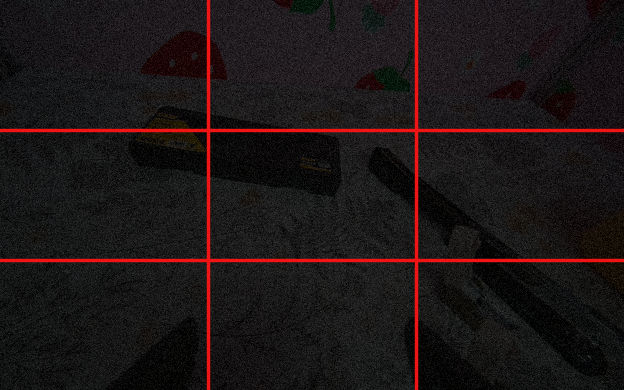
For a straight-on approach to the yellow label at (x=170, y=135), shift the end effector 15.6 cm left and 3.9 cm up.
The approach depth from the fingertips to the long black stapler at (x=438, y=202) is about 17.1 cm.
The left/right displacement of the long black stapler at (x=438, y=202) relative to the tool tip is 16.7 cm right.
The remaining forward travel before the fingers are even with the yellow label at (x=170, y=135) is 21.0 cm.
